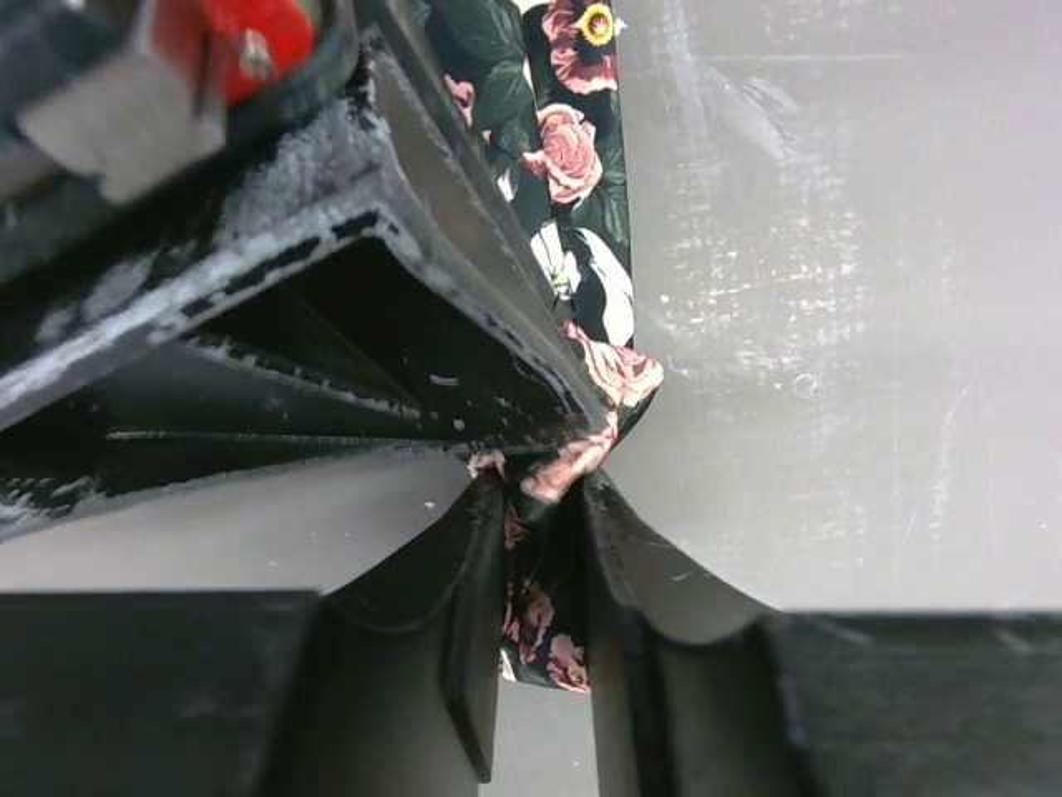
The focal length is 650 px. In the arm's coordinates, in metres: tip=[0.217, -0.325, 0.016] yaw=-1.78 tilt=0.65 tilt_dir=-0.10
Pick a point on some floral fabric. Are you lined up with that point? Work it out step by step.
Floral fabric: pixel (528, 65)
Going straight down, the gripper lands at: (543, 483)
Gap right in the image: about -0.002 m
Gap up in the image: about 0.087 m
Image right, in the arm's axes = (cos(yaw), sin(yaw)) = (cos(-1.78), sin(-1.78)) = (-0.208, -0.978)
Image up, in the arm's axes = (-sin(yaw), cos(yaw)) = (0.978, -0.208)
Move = gap right * image right + gap up * image up = -0.002 * (-0.208, -0.978) + 0.087 * (0.978, -0.208) = (0.086, -0.016) m
Target = tip + move = (0.217, -0.325) + (0.086, -0.016) = (0.303, -0.341) m
Length of the move = sqrt(0.086^2 + (-0.016)^2) = 0.087 m
Lined up (within 0.02 m)? 0.087 >= 0.02, so no
